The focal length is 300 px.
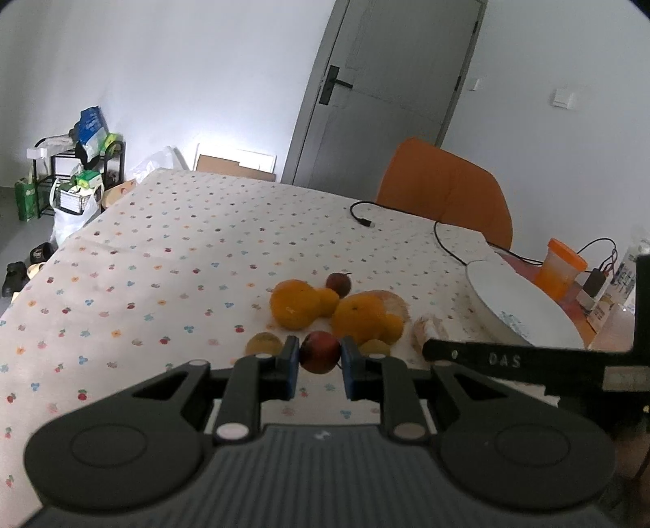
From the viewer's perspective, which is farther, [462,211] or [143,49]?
[143,49]

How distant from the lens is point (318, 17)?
121.0cm

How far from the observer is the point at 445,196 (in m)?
0.819

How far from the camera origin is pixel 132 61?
1.150 metres

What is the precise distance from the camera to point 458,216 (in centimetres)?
83.0

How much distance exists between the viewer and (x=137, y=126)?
137.8 centimetres

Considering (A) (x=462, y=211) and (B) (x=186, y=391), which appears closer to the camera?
(B) (x=186, y=391)

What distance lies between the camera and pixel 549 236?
92.1cm

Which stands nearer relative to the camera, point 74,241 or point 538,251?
point 74,241

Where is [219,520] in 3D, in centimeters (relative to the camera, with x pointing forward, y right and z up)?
(3.3, -1.6, -3.9)

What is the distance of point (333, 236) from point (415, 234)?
18.4 centimetres

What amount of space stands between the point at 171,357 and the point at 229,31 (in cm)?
173.5

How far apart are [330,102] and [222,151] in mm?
669

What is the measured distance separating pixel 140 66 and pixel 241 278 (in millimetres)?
1765

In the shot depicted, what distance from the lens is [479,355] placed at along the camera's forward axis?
150 mm

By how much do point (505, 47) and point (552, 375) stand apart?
5.946 ft

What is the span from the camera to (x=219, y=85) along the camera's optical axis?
4.457 ft

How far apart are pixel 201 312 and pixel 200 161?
1571 mm

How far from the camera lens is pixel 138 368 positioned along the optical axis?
16.1cm

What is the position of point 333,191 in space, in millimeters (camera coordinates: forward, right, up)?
(1791, 63, 484)

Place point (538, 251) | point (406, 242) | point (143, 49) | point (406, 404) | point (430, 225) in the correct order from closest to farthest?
point (406, 404) → point (406, 242) → point (430, 225) → point (538, 251) → point (143, 49)

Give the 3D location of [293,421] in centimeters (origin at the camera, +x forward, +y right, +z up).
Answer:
(16.9, -1.8, -9.2)

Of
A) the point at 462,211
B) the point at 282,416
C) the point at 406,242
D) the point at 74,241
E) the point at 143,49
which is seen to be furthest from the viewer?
the point at 143,49
